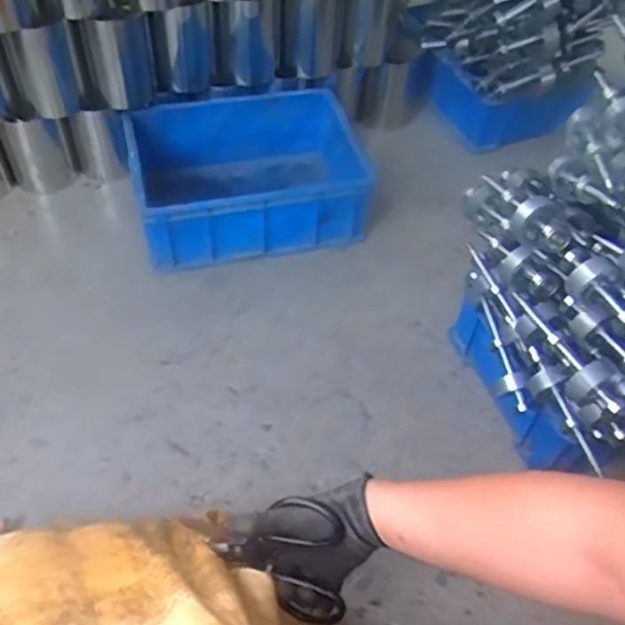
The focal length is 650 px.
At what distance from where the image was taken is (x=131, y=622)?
0.574 metres

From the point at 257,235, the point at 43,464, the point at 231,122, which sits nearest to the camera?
the point at 43,464

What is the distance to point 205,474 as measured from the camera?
0.901m

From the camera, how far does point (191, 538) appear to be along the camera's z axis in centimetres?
71.1

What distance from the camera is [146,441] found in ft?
3.038

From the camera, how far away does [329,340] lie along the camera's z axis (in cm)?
107.5

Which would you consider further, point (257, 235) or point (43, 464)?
point (257, 235)

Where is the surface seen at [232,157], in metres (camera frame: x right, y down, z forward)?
(-0.165, -0.318, 1.334)

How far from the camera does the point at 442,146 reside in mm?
1444

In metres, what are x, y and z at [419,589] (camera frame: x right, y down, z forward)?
(0.137, 0.355, 0.835)

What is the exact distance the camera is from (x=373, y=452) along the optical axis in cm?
94.3

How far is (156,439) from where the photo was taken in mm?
930

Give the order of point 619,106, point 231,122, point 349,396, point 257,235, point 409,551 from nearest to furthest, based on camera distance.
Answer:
1. point 409,551
2. point 619,106
3. point 349,396
4. point 257,235
5. point 231,122

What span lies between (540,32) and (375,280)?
539 millimetres

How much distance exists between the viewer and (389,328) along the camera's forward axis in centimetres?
110.8

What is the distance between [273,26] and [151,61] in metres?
0.238

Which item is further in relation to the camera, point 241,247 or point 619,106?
point 241,247

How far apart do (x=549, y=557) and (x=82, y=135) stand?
43.92 inches

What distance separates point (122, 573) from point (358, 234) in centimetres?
72.8

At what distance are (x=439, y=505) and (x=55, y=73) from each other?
0.998 meters

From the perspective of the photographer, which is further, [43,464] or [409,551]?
[43,464]

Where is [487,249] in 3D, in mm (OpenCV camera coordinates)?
(216, -77, 800)

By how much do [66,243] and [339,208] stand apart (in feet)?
1.959
